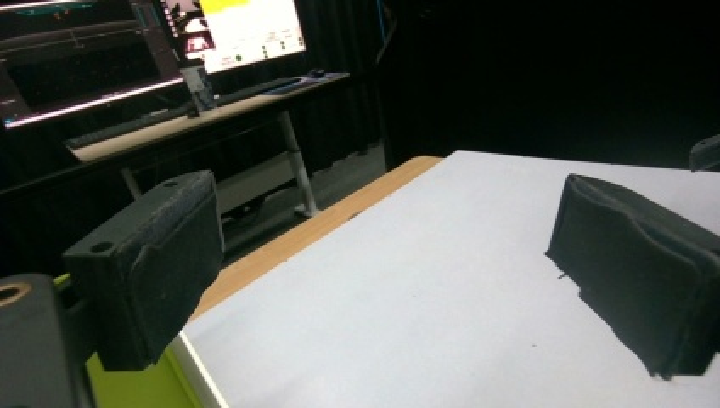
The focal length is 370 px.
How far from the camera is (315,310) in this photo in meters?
0.377

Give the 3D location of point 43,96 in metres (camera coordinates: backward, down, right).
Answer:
(-1.232, -0.366, -1.066)

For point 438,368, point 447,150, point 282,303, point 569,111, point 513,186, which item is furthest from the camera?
point 447,150

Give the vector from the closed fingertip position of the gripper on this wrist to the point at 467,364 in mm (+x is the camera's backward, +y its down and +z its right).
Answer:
(-173, 122, 74)

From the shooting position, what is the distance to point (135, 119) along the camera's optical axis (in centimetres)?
150.6

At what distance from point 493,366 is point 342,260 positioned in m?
0.216

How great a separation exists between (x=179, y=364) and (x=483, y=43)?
132.7cm

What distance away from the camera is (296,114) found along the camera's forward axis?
2.338m

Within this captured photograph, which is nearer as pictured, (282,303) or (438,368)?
(438,368)

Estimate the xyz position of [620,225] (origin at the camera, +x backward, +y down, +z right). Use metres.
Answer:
(-0.074, 0.004, 0.053)

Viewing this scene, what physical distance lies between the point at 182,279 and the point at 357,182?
2236mm

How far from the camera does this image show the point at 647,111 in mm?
942

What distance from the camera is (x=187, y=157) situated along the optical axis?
189.7 cm

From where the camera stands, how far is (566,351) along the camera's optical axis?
0.278m

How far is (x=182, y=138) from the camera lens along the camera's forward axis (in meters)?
1.039

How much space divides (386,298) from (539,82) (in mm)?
1065

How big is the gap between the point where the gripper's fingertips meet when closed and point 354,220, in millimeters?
426

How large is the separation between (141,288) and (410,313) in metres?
0.307

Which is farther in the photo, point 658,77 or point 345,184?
point 345,184

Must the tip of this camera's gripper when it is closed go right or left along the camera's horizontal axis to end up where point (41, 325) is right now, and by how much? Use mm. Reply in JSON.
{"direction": "left", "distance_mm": 55}

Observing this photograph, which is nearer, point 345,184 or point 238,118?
point 238,118

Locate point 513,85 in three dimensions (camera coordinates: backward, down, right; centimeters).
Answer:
(-123.6, -40.0, 51.8)

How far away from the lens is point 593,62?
100.1 cm

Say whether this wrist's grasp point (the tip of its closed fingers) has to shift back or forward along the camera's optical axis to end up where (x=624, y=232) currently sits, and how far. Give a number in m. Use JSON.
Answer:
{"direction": "back", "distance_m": 0.039}

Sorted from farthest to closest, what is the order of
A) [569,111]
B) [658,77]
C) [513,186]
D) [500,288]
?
[569,111] > [658,77] > [513,186] > [500,288]

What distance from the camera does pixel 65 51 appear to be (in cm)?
125.1

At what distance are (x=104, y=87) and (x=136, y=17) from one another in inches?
11.41
